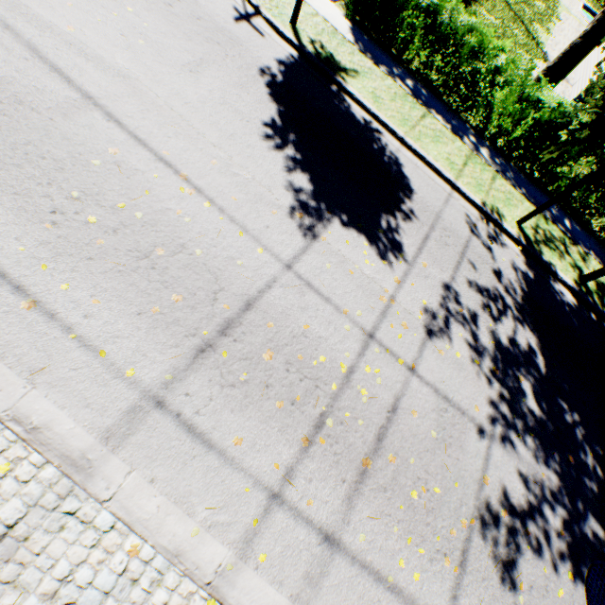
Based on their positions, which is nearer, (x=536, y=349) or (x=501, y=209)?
(x=536, y=349)

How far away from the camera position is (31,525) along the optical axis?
9.06ft

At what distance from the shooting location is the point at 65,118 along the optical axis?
14.9ft

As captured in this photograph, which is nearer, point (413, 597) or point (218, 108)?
point (413, 597)

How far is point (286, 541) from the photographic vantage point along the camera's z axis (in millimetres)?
3457

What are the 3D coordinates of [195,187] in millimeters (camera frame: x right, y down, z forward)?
(-1740, -1863, 4906)

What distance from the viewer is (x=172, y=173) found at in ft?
15.9

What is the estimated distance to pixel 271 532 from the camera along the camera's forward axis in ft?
11.3

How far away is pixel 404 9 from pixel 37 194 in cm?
1117

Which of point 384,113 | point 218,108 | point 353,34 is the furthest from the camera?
point 353,34

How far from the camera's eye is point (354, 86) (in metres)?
7.88

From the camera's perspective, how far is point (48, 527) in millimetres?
2797

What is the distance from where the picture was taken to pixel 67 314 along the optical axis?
3.54 m

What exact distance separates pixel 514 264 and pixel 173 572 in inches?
348

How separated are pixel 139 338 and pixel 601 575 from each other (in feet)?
26.1

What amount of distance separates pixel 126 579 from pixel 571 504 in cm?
678

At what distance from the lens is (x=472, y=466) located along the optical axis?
4777 mm

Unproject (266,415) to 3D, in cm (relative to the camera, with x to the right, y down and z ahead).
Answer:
(-47, 146, 391)

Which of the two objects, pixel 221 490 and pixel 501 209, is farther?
pixel 501 209

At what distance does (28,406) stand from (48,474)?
710 millimetres

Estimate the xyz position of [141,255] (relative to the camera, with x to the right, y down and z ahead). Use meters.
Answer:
(-2.21, -0.64, 4.14)

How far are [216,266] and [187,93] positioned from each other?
3713mm

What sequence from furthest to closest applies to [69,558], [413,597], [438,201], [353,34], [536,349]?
[353,34]
[438,201]
[536,349]
[413,597]
[69,558]
